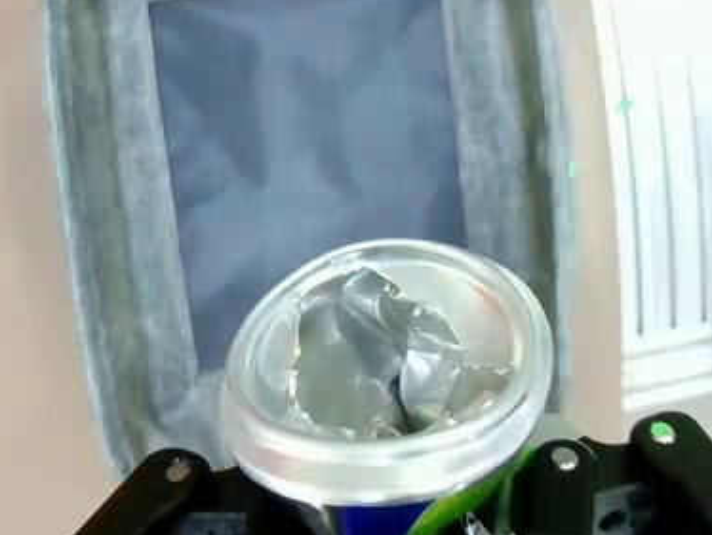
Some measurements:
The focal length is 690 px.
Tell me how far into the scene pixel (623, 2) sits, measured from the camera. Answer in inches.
19.1 inches.
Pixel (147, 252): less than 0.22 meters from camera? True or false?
False.
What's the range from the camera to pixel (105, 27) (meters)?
0.338 meters.
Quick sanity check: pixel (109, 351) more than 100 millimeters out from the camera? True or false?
True.
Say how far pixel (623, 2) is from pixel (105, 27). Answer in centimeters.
38.4 centimeters.
